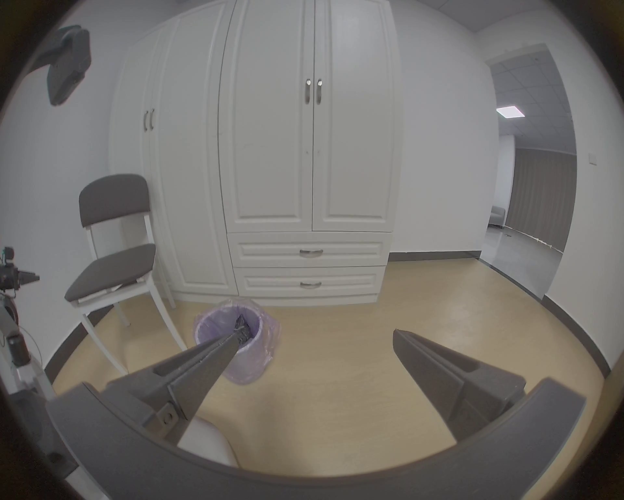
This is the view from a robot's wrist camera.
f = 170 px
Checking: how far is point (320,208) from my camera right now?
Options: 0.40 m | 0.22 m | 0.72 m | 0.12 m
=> 0.72 m
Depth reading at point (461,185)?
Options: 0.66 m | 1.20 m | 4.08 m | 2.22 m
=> 1.20 m
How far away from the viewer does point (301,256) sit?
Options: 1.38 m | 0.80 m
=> 0.80 m
